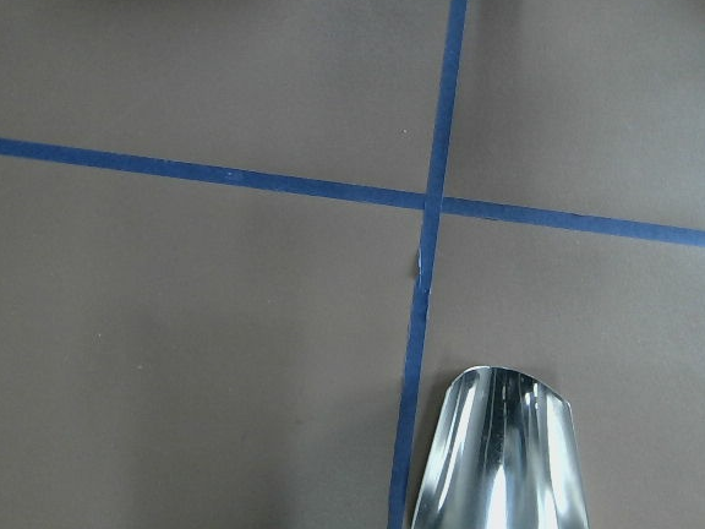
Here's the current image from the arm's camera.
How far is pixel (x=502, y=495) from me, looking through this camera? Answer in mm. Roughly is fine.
I'd say 315 millimeters.
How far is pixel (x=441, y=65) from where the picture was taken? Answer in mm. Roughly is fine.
Its depth is about 343 millimeters.
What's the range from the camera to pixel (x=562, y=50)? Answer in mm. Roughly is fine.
345 millimeters or so.
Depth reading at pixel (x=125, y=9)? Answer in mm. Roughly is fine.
Close to 340 millimeters.
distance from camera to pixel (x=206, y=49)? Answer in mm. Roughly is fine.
Approximately 340 millimeters.
